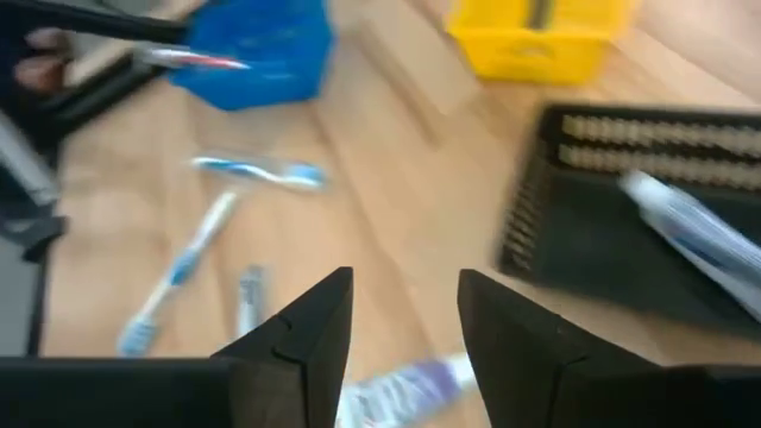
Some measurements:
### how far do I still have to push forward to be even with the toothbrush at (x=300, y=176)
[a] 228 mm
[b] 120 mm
a

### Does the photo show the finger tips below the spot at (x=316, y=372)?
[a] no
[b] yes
a

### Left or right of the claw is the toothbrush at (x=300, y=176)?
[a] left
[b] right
a

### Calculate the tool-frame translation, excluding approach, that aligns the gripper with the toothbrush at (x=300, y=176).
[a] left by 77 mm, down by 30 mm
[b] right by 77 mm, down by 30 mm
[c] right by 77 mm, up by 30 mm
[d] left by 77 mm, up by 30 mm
a

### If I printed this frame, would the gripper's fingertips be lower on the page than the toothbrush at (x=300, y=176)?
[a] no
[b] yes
b

